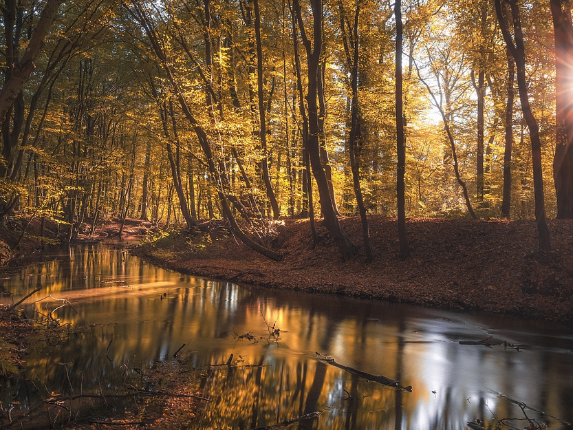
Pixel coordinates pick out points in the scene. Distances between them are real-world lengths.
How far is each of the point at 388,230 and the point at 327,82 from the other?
9091mm

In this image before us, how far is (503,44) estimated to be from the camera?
55.7 ft

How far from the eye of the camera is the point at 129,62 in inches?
1016

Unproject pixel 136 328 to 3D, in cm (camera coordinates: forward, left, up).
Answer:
(977, 293, -219)

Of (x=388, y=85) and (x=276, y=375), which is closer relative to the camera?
(x=276, y=375)

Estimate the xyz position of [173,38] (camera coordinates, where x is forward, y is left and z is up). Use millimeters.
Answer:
(16578, 4036, 6332)

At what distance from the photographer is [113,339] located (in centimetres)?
886

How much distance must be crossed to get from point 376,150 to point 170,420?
681 inches

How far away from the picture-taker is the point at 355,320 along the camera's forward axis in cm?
1087

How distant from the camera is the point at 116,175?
33589 millimetres

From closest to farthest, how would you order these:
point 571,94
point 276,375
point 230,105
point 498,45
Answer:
point 276,375, point 571,94, point 498,45, point 230,105

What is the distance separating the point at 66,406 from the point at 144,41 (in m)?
14.8

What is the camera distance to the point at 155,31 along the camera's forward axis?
1563 centimetres

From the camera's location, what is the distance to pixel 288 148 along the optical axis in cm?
2249

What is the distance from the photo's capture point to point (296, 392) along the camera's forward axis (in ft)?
21.3

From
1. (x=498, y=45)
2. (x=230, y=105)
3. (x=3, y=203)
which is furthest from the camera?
(x=3, y=203)

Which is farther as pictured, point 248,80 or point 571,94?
point 248,80

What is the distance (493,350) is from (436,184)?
20.8 m

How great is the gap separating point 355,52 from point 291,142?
6.19 metres

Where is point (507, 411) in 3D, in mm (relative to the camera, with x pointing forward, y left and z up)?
(5955, -2722, -2387)

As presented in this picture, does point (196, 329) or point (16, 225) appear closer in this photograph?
point (196, 329)

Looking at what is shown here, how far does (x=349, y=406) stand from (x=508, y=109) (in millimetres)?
15371

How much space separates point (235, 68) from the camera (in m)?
22.1
